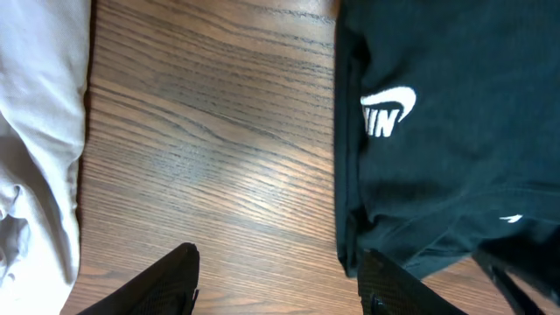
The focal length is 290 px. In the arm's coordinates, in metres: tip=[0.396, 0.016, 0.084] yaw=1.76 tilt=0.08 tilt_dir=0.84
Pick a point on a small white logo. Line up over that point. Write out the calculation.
Small white logo: at (380, 118)
Going straight down, the gripper lands at: (272, 138)
Error right in the image ≈ 0.064 m
Error up in the image ≈ 0.013 m
Image right, in the arm's axes = (cos(yaw), sin(yaw)) = (cos(1.76), sin(1.76)) = (-0.188, 0.982)
Image up, in the arm's axes = (-sin(yaw), cos(yaw)) = (-0.982, -0.188)
Move = error right · image right + error up · image up = 0.064 · (-0.188, 0.982) + 0.013 · (-0.982, -0.188) = (-0.025, 0.060) m
Goal = tip + move = (0.396, 0.016) + (-0.025, 0.060) = (0.371, 0.076) m
Distance to move = √((-0.025)² + 0.060²) = 0.065 m
Lined up before moving (within 0.02 m)? 0.065 ≥ 0.02, so no
